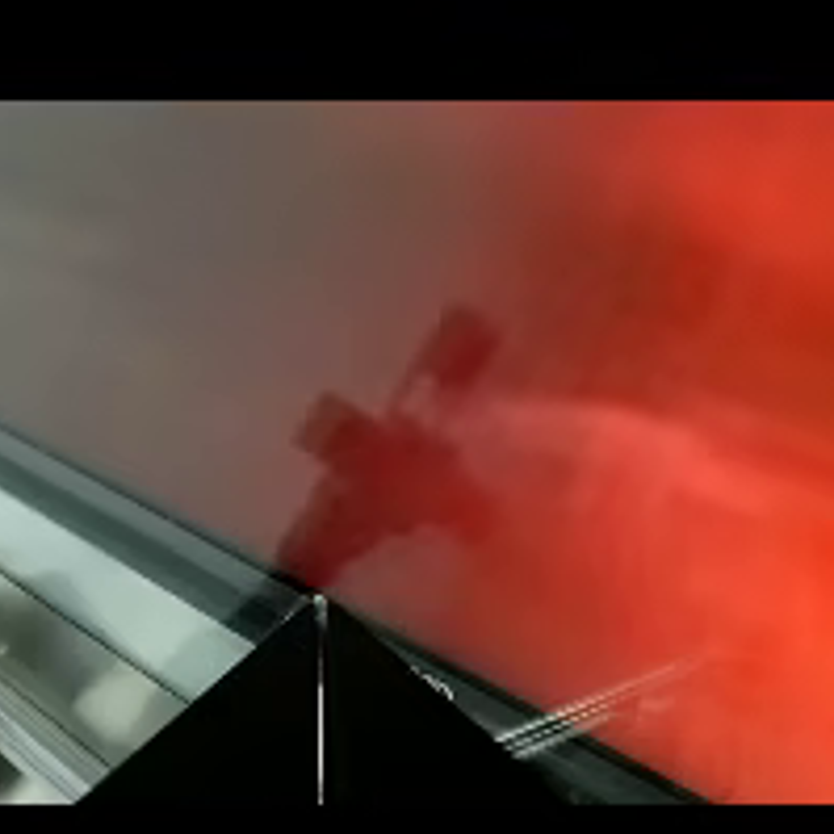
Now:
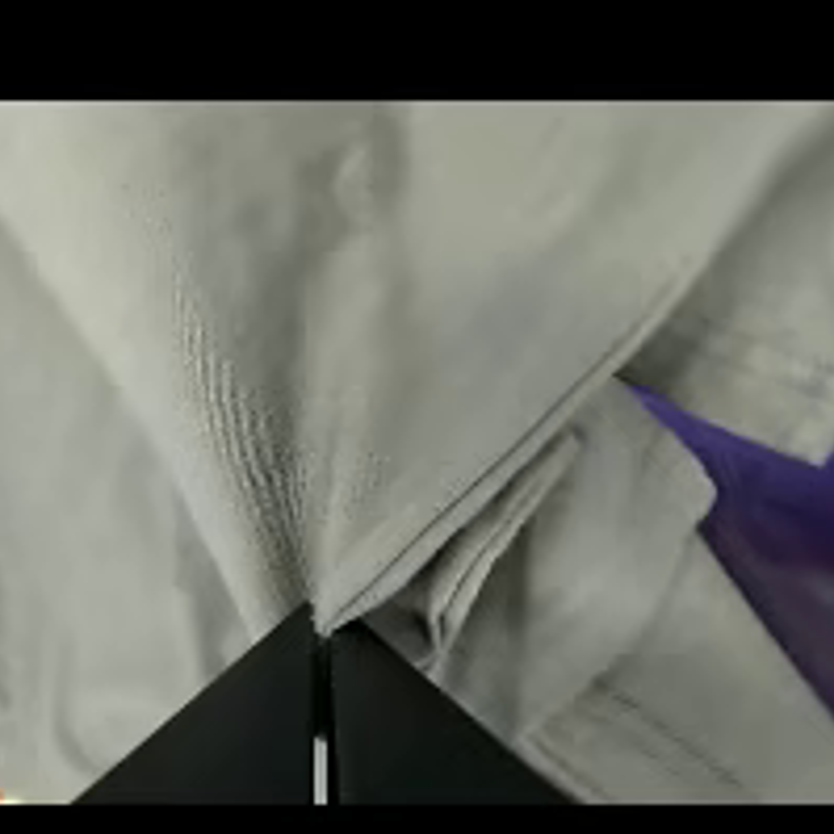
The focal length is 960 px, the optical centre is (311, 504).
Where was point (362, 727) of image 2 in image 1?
on the gripper
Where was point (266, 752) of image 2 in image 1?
on the gripper
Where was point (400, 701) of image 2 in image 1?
on the gripper
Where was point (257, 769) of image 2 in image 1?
on the gripper
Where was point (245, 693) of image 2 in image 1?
on the gripper
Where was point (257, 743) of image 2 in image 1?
on the gripper
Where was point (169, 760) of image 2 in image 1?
on the gripper
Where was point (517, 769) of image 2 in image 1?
on the gripper
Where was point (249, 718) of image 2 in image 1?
on the gripper
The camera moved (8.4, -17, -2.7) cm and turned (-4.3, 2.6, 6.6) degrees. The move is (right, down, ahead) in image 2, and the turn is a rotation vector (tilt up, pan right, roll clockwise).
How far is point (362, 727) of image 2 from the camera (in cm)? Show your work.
In image 1: it moves with the camera, so can't triangulate
Estimated depth ≈ 14.4 cm
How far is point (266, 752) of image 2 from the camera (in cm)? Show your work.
In image 1: it moves with the camera, so can't triangulate
Estimated depth ≈ 13.2 cm
